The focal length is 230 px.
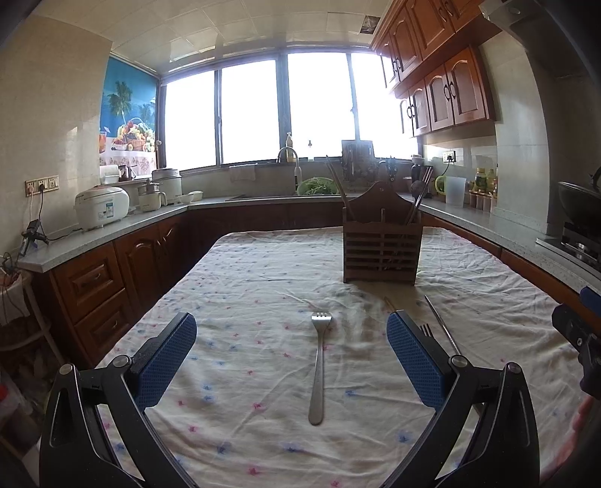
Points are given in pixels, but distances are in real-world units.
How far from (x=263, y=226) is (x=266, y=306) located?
115.6 cm

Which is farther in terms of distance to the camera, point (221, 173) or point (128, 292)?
point (221, 173)

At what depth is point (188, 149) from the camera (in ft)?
6.87

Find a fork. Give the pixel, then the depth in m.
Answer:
[318,369], 0.224 m

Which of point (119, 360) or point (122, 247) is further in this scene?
point (122, 247)

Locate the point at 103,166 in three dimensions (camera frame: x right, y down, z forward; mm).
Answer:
(-1358, -585, 1216)

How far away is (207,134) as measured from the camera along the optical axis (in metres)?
2.04

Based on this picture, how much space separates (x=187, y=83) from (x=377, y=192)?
2527mm

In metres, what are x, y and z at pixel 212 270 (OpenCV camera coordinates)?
(-0.174, 0.056, 0.507)

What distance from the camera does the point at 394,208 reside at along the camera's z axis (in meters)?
0.42

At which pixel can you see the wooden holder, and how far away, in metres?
(379, 243), 0.388 metres

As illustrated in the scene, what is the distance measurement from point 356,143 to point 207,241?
1344 millimetres

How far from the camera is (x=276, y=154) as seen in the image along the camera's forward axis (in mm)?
2057

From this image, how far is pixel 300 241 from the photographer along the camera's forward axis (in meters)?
0.68

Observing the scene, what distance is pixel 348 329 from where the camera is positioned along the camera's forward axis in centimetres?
28.8

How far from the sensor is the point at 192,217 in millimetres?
1508

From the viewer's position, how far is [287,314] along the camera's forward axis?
33.5 centimetres

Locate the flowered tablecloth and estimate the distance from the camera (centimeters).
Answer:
[240,285], 43.1 centimeters

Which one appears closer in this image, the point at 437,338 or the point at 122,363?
the point at 122,363

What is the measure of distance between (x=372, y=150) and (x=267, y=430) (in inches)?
74.15
